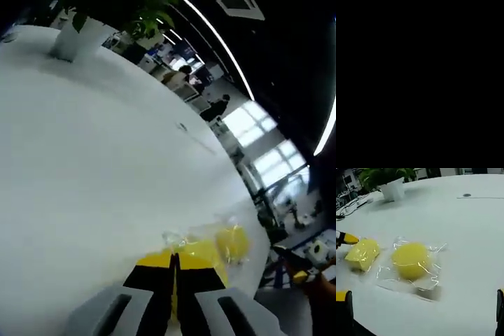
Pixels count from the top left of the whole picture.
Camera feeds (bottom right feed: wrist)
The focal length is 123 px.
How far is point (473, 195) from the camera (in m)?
0.546
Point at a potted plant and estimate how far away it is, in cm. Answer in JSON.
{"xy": [387, 173], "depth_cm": 61.9}
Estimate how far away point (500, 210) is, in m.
0.375
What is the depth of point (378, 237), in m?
0.430
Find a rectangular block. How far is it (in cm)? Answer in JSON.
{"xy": [363, 254], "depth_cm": 29.8}
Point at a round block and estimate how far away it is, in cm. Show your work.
Position in the image: (411, 260)
Edges: (394, 268), (428, 253)
Size in the image = √((428 − 394)² + (268 − 253)²) = 37 px
True size ≈ 7.7 cm
Depth = focal length × true size ÷ size in the image = 123 × 7.7 ÷ 37 = 25.6 cm
